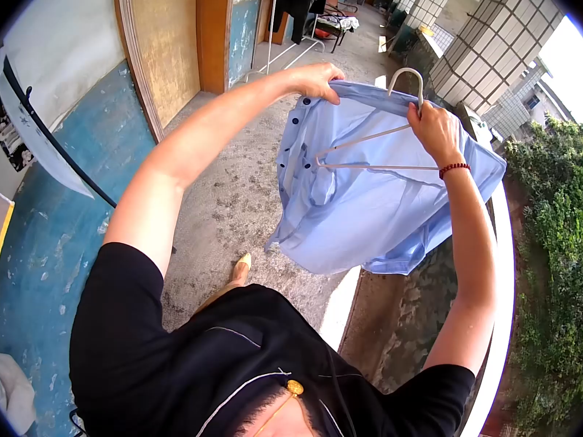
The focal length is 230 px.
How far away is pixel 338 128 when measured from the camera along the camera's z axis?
16.48 inches

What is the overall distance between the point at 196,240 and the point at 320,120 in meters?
1.21

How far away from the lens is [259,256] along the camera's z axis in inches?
54.63

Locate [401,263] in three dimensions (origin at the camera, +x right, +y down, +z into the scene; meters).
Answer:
(0.342, 0.139, 0.627)

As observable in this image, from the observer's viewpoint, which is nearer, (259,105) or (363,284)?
(259,105)

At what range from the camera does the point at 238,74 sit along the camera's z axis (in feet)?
6.07

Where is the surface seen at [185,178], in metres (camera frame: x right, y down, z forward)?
(-0.122, -0.047, 0.236)

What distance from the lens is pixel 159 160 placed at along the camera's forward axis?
7.84 inches

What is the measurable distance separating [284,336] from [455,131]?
40.7cm

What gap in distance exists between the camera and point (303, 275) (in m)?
1.43

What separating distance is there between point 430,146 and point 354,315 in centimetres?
136.2

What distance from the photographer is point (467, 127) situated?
1040 millimetres

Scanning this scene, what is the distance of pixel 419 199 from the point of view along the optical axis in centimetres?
46.1

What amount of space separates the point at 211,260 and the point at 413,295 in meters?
1.35

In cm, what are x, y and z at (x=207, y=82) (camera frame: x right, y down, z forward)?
(-76.3, -124.4, 167.5)

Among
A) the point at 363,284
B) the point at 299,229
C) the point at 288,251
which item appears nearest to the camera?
the point at 299,229

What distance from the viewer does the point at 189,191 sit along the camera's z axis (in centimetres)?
142.6

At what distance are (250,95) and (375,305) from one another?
156.6 centimetres

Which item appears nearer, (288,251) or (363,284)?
(288,251)

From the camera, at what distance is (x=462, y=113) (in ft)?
3.65

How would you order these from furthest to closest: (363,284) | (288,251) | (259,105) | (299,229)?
(363,284) → (288,251) → (299,229) → (259,105)

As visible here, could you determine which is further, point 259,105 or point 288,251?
point 288,251

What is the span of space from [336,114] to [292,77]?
148 millimetres
